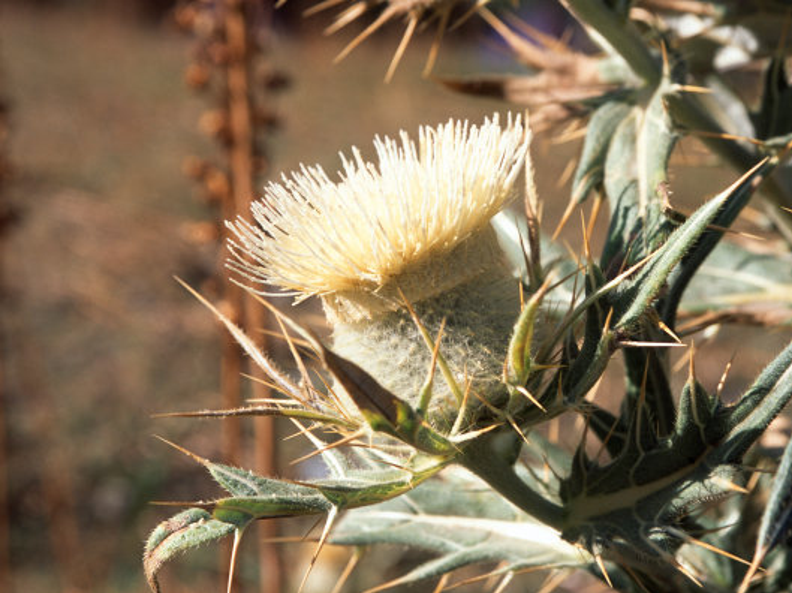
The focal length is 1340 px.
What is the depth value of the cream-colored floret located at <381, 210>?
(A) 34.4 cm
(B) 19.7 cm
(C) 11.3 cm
B
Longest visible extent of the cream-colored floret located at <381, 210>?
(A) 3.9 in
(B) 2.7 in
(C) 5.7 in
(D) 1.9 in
D
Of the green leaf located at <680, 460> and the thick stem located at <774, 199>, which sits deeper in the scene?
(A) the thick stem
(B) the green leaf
A
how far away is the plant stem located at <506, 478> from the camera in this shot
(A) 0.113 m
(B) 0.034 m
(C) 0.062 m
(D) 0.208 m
D
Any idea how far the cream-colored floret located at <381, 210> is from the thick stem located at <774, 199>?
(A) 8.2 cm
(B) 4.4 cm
A
